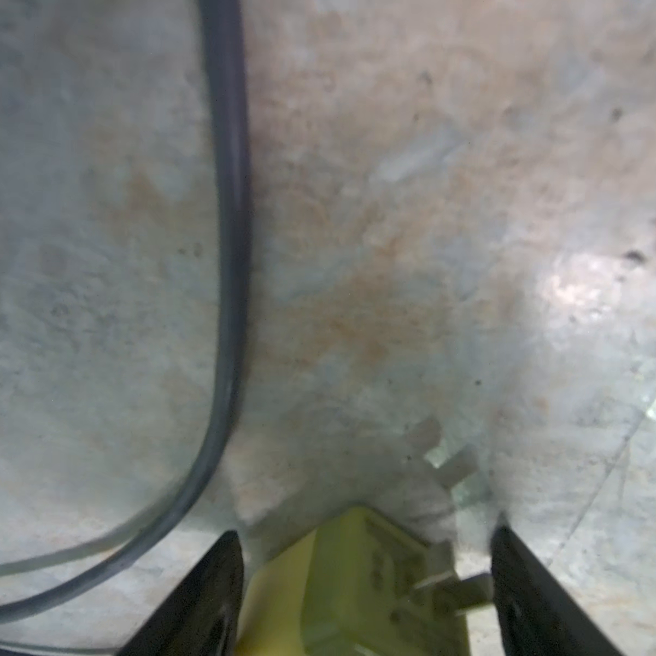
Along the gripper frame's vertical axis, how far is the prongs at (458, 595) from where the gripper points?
0.6 centimeters down.
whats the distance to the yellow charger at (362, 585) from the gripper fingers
2.2 centimeters.
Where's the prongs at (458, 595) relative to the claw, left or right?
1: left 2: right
2
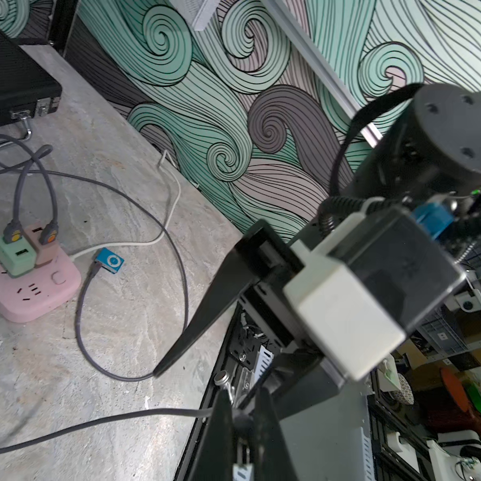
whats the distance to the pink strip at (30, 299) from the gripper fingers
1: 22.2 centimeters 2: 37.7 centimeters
2
